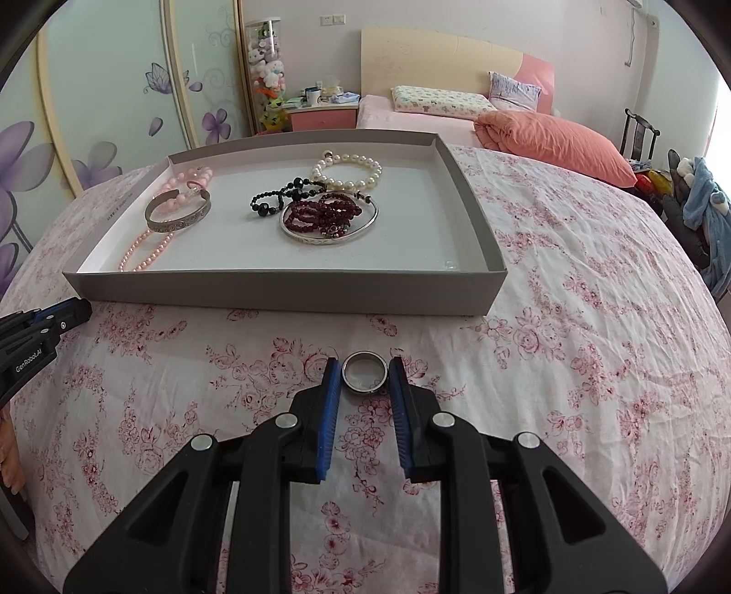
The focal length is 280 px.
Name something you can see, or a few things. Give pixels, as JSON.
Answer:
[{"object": "thin silver bangle", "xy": [329, 235]}, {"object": "dark red bead bracelet", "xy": [322, 212]}, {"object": "black bead bracelet", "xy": [278, 193]}, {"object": "silver ring", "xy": [364, 373]}, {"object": "white pearl bracelet", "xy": [346, 172]}]

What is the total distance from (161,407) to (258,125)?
2.347 metres

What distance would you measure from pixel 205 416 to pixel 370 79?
2.141 meters

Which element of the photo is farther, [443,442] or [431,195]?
[431,195]

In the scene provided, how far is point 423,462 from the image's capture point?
6.4cm

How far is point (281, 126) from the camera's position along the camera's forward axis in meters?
1.706

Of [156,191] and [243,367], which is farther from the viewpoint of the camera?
[156,191]

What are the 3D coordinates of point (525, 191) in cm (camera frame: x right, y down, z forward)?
(16.8, -11.0, 24.6)

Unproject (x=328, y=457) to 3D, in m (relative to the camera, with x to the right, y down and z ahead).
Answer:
(-0.011, 0.048, 0.074)

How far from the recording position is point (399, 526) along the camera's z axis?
0.084 m

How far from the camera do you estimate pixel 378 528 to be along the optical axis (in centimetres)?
8.3

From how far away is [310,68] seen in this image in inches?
60.33

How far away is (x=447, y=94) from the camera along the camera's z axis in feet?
4.697

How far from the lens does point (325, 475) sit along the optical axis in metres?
0.066

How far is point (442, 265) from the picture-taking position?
17.1 centimetres

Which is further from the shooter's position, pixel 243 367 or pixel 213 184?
pixel 213 184

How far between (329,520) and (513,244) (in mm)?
208

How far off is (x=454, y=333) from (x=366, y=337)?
1.82 inches
